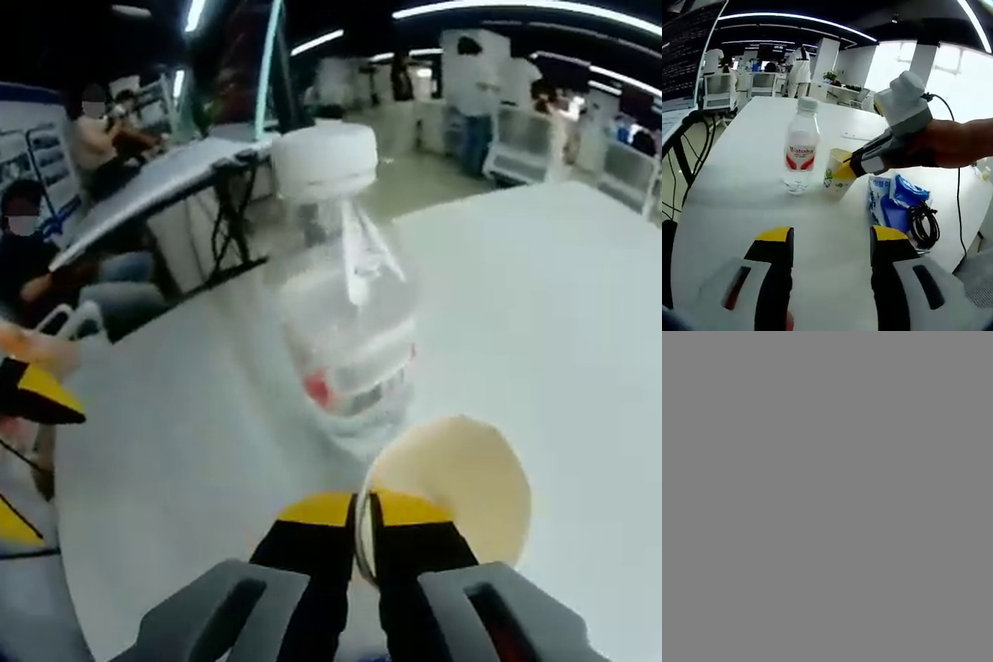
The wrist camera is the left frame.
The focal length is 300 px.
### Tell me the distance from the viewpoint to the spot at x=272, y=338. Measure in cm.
26.8 cm

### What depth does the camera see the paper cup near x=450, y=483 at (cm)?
11.0 cm

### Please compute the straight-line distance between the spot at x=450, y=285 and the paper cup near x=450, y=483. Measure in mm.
221 mm

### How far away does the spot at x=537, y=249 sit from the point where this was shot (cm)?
32.3 cm

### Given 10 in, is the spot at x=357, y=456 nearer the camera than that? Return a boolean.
true

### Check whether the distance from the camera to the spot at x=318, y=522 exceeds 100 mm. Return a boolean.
false

